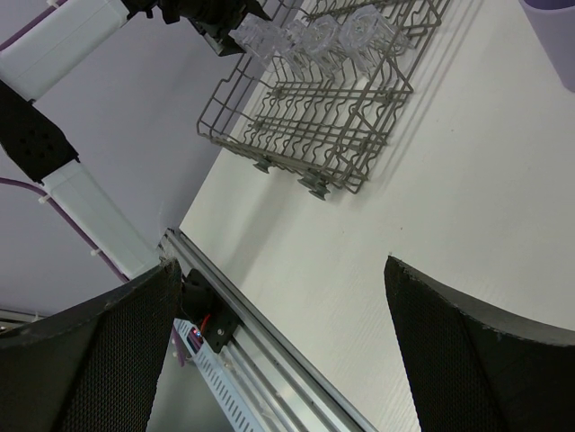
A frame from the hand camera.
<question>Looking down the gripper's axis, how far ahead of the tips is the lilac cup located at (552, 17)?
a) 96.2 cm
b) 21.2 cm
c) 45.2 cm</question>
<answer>b</answer>
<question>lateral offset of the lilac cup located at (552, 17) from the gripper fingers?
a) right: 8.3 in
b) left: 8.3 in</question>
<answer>a</answer>
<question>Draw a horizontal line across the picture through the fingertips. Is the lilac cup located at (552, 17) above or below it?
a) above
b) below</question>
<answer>a</answer>
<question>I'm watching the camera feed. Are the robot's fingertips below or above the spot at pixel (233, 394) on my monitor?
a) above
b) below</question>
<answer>a</answer>
